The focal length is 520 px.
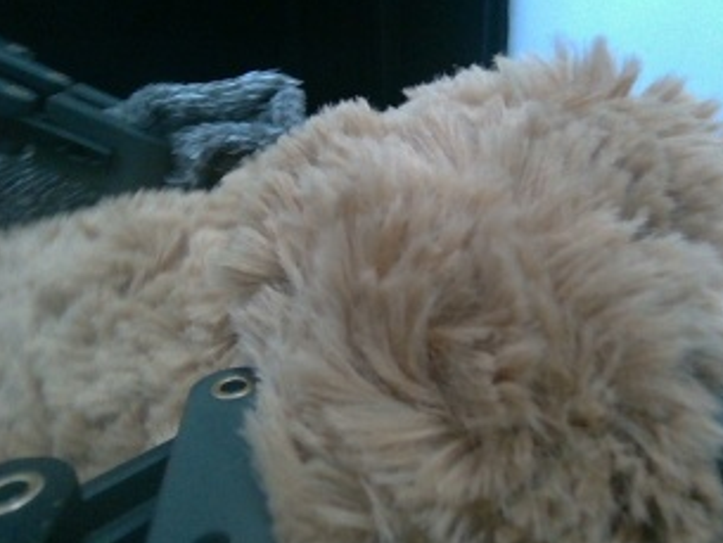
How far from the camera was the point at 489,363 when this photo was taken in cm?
6.4

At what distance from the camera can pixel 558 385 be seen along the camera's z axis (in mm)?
62

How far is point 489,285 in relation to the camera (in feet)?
0.22

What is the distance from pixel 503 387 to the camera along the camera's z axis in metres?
0.06

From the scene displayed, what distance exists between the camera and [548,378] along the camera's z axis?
0.205 feet

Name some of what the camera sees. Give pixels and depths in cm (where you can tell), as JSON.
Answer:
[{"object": "grey cloth", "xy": [219, 122]}, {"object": "brown plush toy", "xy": [475, 316], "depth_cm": 6.6}]

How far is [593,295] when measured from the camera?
0.07 metres

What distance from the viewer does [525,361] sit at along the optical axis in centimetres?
6.3

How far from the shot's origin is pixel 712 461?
0.06m
